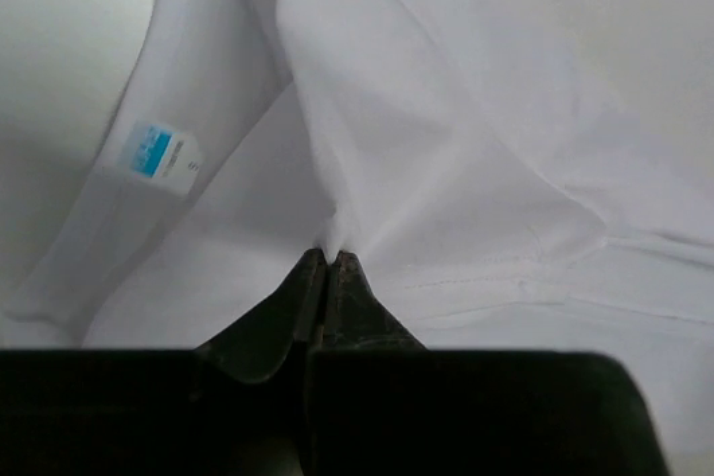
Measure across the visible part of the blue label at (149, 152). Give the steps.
Actual span ≈ 2.0 cm
Edges: (139, 173), (161, 129)
Apparent span = √((161 - 139)² + (173 - 129)²) = 49 px
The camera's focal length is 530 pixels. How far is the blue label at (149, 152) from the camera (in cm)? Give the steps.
Distance from the camera = focal length · actual span / apparent span = 530 · 2.0 / 49 = 21.6 cm
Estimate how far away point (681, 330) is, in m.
0.400
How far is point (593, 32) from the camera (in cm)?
28.4
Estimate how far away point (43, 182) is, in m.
0.206
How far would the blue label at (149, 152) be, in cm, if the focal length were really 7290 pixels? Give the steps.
Distance from the camera = focal length · actual span / apparent span = 7290 · 2.0 / 49 = 297.6 cm
